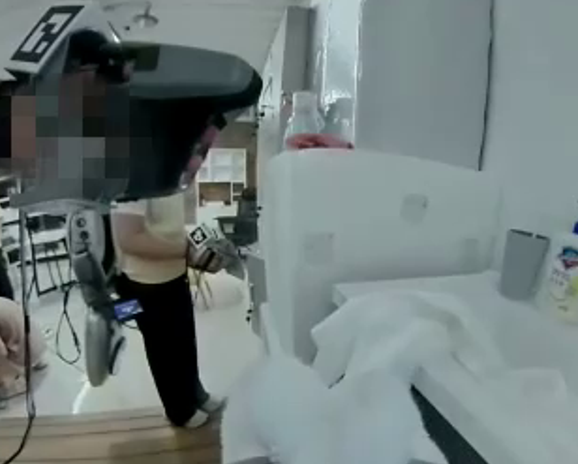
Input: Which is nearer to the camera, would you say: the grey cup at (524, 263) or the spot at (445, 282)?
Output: the grey cup at (524, 263)
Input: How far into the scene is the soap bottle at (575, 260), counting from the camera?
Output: 12.2 in
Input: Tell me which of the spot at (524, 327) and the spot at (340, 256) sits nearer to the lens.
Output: the spot at (524, 327)
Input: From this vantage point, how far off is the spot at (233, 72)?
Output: 7.5 in
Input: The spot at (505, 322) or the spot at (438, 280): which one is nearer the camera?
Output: the spot at (505, 322)
